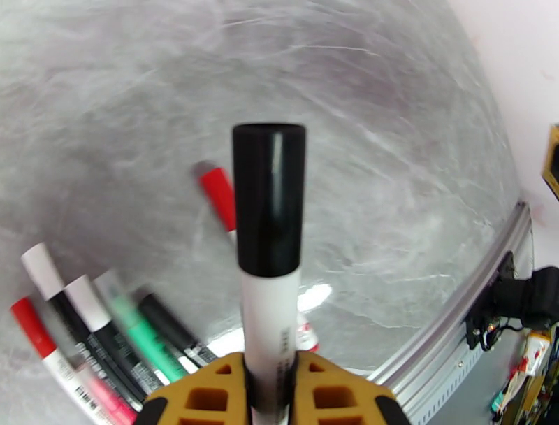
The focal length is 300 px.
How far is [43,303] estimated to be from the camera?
0.135 m

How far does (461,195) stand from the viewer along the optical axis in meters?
0.310

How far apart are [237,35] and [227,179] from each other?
0.121 meters

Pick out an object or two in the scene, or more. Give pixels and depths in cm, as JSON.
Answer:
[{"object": "pen", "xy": [269, 315], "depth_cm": 6.4}]

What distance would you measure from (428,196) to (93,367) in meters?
0.330

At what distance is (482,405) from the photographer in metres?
0.383

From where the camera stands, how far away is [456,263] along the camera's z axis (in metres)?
0.302

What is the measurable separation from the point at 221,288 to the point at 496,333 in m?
0.462

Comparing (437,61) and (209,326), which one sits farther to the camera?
(437,61)

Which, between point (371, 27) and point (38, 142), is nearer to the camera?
point (38, 142)

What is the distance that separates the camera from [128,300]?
0.155 m

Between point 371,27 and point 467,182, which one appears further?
point 467,182

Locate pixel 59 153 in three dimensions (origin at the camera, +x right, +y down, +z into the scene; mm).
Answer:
(-135, -43, 143)

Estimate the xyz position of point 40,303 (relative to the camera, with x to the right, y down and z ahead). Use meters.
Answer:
(-0.149, 0.052, 0.133)

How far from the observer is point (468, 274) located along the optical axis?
317 mm

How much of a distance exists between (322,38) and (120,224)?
0.230 m

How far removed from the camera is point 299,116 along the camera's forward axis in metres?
0.214

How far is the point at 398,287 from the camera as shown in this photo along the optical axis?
25.3 cm
